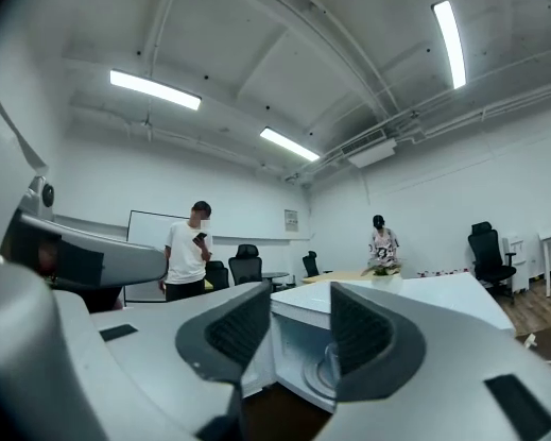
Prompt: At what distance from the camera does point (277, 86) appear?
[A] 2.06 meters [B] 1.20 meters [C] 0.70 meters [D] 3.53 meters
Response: A

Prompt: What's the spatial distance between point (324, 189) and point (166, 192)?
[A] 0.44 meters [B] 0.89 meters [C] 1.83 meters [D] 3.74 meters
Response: D

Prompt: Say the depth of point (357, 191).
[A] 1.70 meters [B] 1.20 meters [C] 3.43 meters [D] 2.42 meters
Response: C

